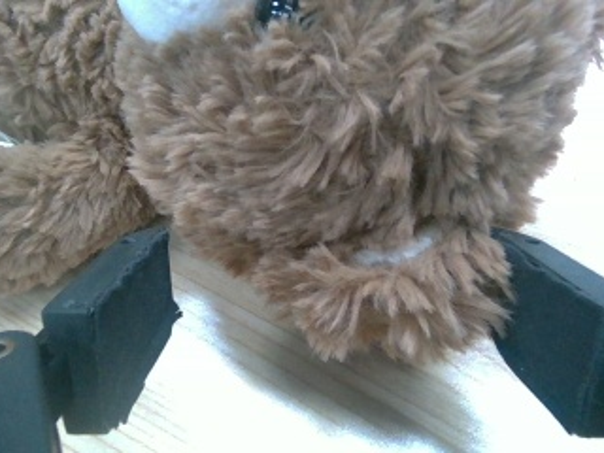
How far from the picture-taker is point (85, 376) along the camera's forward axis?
62mm

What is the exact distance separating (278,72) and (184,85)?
0.03 m

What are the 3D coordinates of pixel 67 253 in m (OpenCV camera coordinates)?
(-0.083, 0.010, 0.140)

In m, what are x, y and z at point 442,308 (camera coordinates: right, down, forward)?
(0.030, 0.018, 0.090)

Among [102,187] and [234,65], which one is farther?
[102,187]

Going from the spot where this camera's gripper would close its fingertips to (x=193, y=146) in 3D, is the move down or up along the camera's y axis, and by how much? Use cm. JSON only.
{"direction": "up", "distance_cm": 2.5}

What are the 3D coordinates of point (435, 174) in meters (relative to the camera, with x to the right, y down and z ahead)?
(0.028, -0.011, 0.087)

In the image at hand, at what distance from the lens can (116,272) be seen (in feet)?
0.24

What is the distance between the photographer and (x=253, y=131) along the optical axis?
0.08 m

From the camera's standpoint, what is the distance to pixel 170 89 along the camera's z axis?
0.10m

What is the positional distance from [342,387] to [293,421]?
0.058ft

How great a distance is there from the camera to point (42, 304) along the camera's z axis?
0.504 feet

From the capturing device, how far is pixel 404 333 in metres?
0.09

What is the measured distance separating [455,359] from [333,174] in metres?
0.08

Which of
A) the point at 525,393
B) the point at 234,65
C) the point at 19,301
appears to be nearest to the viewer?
the point at 234,65

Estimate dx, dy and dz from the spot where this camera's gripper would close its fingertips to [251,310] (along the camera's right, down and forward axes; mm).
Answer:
(-22, 24, 33)

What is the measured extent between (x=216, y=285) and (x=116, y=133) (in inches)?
2.60

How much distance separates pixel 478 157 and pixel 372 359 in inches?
2.94

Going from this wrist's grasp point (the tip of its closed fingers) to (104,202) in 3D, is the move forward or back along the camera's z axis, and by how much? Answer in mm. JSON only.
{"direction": "forward", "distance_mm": 32}

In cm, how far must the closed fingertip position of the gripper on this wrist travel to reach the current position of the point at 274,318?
4.2

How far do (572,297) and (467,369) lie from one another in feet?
0.22

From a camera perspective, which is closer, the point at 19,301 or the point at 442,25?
the point at 442,25

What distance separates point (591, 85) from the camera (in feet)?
0.71

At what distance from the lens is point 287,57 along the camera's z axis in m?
0.08

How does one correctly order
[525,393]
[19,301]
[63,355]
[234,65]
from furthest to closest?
1. [19,301]
2. [525,393]
3. [234,65]
4. [63,355]

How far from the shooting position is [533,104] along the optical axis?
0.260 ft

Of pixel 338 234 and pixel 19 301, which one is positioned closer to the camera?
pixel 338 234
